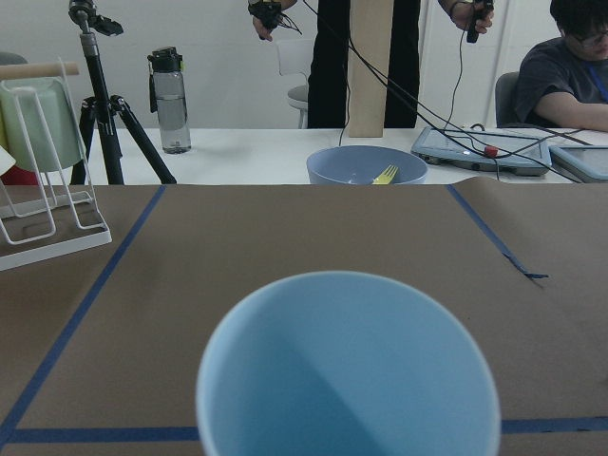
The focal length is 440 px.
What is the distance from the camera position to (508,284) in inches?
16.11

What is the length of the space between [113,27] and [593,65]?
140.8cm

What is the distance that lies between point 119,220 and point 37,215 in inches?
3.91

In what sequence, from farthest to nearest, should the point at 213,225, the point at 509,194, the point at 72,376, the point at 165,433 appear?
the point at 509,194 > the point at 213,225 > the point at 72,376 > the point at 165,433

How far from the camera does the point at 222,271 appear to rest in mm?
424

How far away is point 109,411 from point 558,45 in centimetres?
163.6

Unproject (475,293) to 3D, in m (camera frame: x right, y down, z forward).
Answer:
(0.153, 0.056, 0.397)

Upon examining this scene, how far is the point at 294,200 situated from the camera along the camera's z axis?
56.9 centimetres

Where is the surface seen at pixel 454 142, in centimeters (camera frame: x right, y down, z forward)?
(35.4, -20.9, 104.3)

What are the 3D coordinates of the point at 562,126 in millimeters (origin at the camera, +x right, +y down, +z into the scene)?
(772, -310, 1317)

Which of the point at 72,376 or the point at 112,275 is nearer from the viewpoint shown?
the point at 72,376

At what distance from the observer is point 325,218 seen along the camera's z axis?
0.524 meters

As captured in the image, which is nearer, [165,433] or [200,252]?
[165,433]

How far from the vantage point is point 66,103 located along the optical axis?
44.6 cm

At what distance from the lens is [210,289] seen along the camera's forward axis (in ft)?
1.308

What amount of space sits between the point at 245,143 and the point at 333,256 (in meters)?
0.737

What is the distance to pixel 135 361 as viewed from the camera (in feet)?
1.048

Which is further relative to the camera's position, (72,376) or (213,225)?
(213,225)

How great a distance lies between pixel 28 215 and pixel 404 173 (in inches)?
21.82

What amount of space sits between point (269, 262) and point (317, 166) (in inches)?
13.36

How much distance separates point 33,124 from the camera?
0.423m

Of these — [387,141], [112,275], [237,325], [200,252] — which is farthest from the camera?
[387,141]

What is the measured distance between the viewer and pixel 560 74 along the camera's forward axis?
1.375 metres
